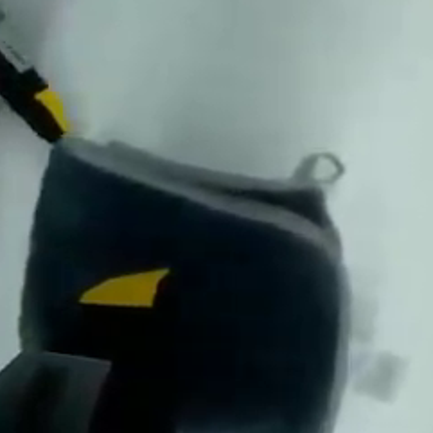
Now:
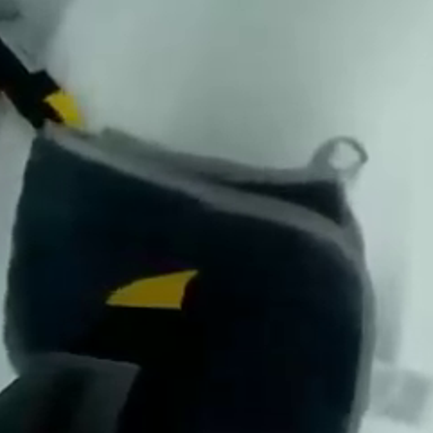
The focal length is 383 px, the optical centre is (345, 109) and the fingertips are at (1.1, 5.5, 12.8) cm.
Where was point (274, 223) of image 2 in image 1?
[260, 225]
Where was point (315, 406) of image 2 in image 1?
[298, 388]
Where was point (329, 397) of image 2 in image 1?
[311, 380]
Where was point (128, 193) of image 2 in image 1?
[135, 199]
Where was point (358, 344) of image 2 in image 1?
[335, 332]
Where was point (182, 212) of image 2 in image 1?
[181, 217]
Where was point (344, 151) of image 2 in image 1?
[323, 165]
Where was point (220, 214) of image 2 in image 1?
[212, 218]
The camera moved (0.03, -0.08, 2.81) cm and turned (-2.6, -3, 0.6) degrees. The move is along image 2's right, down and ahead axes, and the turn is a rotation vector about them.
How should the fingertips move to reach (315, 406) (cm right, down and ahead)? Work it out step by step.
Match in image 1: (298, 388)
Lens distortion: too large to triangulate
Estimated depth ≈ 13.3 cm
Right of the camera ≈ -1.4 cm
Down from the camera ≈ 13.4 cm
From the fingertips = (right, down, depth) - fingertips = (-1.4, 13.4, 13.3) - (1.1, 5.5, 12.8) = (-2.5, 7.9, 0.5) cm
Between the fingers? no
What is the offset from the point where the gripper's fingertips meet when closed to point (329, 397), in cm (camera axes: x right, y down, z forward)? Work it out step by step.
Match in image 1: (311, 380)
Lens distortion: too large to triangulate
Estimated depth ≈ 13.6 cm
Right of the camera ≈ -0.7 cm
Down from the camera ≈ 13.0 cm
From the fingertips = (right, down, depth) - fingertips = (-0.7, 13.0, 13.6) - (1.1, 5.5, 12.8) = (-1.8, 7.5, 0.8) cm
Between the fingers? no
